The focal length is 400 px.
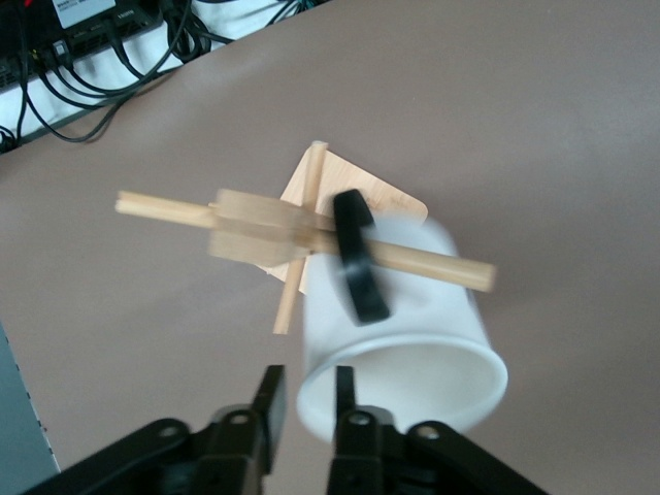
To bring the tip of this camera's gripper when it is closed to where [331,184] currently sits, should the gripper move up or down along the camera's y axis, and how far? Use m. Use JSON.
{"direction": "up", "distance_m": 0.142}

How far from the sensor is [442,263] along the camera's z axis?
0.521 feet

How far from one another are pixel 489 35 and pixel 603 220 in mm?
249

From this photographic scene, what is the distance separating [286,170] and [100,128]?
0.817 feet

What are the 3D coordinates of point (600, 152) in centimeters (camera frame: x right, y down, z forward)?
(30.4, -11.3, 45.0)

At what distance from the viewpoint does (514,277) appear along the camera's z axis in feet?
1.519

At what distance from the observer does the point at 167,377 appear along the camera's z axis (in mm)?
508

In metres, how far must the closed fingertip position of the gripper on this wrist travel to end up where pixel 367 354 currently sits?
0.067

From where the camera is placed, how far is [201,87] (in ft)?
1.619

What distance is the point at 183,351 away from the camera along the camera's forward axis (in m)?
0.505

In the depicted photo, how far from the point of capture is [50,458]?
530 mm

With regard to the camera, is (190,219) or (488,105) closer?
(190,219)

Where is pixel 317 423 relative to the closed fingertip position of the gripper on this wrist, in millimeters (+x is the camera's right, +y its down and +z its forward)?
(1, 34, 59)

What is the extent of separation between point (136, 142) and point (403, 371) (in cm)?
44.9

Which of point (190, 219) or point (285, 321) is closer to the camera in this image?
point (190, 219)

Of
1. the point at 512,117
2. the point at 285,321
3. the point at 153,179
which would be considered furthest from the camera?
the point at 153,179

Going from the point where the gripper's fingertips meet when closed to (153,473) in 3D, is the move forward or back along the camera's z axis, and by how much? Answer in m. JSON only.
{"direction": "back", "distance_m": 0.061}

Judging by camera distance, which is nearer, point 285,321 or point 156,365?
point 285,321

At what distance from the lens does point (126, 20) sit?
0.487 meters

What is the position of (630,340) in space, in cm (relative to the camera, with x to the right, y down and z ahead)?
(33.9, 10.2, 45.2)

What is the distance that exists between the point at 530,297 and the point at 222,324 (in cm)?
37.2

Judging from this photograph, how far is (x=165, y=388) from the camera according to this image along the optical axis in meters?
0.509

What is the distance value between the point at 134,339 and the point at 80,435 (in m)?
0.151

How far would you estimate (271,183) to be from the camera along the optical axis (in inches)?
19.20

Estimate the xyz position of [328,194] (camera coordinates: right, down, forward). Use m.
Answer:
(-0.006, -0.067, 0.471)

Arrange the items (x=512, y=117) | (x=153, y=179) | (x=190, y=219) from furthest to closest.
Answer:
(x=153, y=179) > (x=512, y=117) > (x=190, y=219)

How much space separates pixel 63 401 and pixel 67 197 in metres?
0.269
